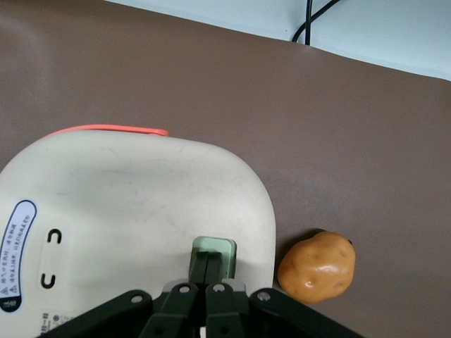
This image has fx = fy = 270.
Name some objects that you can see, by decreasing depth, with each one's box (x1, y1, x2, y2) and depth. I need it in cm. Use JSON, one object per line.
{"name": "orange-brown potato", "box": [278, 232, 356, 303], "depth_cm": 28.6}
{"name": "white plastic appliance", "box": [0, 128, 276, 338], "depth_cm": 15.9}

